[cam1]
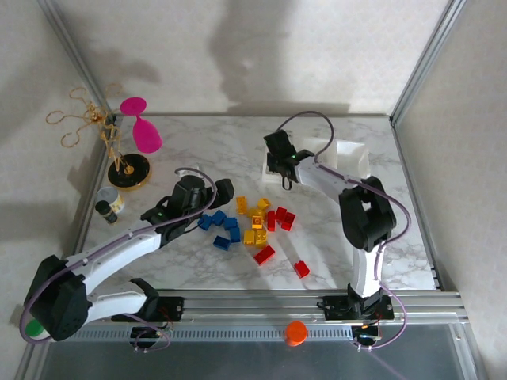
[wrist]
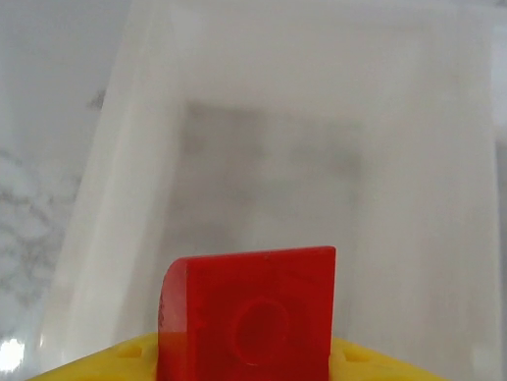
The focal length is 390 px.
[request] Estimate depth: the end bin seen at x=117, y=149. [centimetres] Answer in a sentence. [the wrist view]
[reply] The end bin seen at x=117, y=149 sits 12.6 cm from the camera.
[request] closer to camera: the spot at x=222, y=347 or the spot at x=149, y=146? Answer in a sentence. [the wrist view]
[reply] Of the spot at x=149, y=146 and the spot at x=222, y=347, the one nearer the lens is the spot at x=222, y=347.
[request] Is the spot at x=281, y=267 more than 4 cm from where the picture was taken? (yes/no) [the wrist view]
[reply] yes
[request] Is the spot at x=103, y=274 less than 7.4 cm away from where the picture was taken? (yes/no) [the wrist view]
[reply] no
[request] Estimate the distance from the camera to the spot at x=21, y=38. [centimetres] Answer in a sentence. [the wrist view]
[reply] The spot at x=21, y=38 appears at a camera distance of 23.1 cm.
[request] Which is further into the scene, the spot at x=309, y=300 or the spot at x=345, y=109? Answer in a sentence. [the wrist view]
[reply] Of the spot at x=309, y=300 and the spot at x=345, y=109, the more distant from the viewpoint is the spot at x=345, y=109.
